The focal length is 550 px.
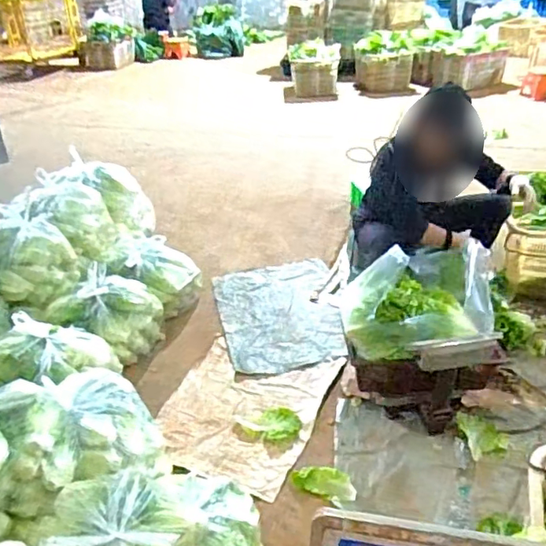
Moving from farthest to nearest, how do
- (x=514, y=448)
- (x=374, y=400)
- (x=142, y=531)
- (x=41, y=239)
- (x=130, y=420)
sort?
(x=41, y=239) > (x=374, y=400) > (x=514, y=448) > (x=130, y=420) > (x=142, y=531)

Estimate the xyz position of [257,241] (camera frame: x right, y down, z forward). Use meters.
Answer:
(-0.078, -0.162, 2.790)

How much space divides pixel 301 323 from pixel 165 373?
22.00 inches

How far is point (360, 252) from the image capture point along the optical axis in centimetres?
218.3

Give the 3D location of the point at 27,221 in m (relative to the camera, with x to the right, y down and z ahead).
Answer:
(-0.970, -0.203, 2.160)

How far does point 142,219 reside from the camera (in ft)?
9.029

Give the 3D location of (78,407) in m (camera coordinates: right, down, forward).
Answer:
(-0.523, 0.360, 1.470)

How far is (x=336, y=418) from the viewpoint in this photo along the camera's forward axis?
177.7cm

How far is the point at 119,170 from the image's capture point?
8.741 feet

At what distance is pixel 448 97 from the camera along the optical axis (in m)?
1.781

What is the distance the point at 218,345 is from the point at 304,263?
27.42 inches

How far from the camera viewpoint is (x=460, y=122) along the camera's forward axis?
181.9 centimetres

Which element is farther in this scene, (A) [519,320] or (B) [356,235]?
(B) [356,235]

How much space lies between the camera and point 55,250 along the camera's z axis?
204.7 centimetres

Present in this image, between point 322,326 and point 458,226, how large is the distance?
63.2 cm

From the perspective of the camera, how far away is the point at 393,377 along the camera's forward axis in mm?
1758

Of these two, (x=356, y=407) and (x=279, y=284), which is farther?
(x=279, y=284)

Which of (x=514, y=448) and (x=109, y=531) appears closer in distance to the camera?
(x=109, y=531)

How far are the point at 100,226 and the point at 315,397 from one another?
46.57 inches

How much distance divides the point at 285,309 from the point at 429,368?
848 mm

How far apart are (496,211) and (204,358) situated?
120.8cm

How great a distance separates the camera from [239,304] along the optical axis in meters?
2.310

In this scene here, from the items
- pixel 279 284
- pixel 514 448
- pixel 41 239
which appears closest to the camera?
pixel 514 448
